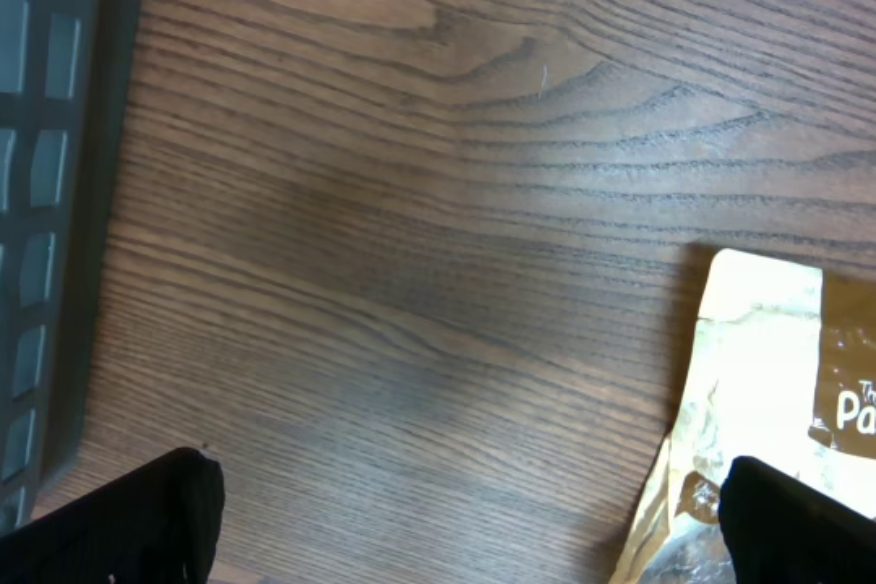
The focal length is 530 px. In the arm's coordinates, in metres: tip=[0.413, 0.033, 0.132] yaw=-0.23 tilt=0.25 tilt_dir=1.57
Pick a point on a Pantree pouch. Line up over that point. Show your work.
Pantree pouch: pixel (829, 390)
Going straight down, the gripper lands at: (483, 302)
Gap right in the picture ≈ 0.130 m
Gap up in the picture ≈ -0.022 m
Picture right, in the arm's axes = (cos(yaw), sin(yaw)) = (cos(-0.23), sin(-0.23)) = (0.974, -0.228)
Picture up, in the arm's axes = (-sin(yaw), cos(yaw)) = (0.228, 0.974)
Move = gap right · picture right + gap up · picture up = 0.130 · (0.974, -0.228) + (-0.022) · (0.228, 0.974) = (0.122, -0.051) m
New position = tip + move = (0.413, 0.033) + (0.122, -0.051) = (0.535, -0.018) m
Distance to move = √(0.122² + (-0.051)²) = 0.132 m
Lined up already (within 0.02 m)? 0.132 ≥ 0.02, so no
